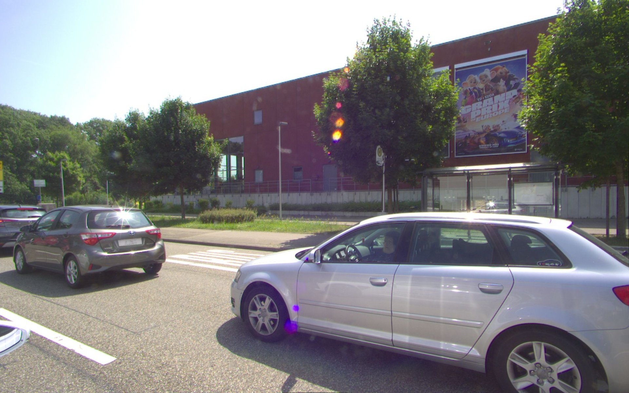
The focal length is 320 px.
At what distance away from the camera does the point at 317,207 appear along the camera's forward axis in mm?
26077

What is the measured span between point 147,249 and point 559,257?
22.2 ft

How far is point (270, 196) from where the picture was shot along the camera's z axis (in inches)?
1178

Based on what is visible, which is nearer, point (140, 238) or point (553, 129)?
point (140, 238)

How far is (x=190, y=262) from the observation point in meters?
8.57

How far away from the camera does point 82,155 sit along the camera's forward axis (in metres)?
78.7

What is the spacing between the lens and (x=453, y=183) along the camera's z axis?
2323 cm

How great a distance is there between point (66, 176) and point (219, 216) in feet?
111

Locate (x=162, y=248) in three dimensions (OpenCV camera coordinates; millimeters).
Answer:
(-3275, 944, 6906)

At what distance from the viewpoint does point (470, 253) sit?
10.7 ft

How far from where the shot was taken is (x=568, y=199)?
1847 cm

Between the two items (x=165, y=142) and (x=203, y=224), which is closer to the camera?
(x=203, y=224)

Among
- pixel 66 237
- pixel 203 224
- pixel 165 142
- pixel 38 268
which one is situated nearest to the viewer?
pixel 66 237

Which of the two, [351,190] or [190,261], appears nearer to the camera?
[190,261]

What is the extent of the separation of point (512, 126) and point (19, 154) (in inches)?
3705

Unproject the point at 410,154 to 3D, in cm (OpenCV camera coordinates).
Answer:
(439, -213, 1477)

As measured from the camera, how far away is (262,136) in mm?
32566

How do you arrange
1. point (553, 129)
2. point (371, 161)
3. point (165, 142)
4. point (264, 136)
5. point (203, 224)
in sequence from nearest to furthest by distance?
point (553, 129) → point (371, 161) → point (203, 224) → point (165, 142) → point (264, 136)

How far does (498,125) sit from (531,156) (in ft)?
9.24

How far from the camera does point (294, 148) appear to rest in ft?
100

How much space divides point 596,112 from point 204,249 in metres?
12.6

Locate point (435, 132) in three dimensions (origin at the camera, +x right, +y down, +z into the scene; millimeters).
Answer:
(4630, -2598, 12335)

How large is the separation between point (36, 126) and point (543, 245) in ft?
314
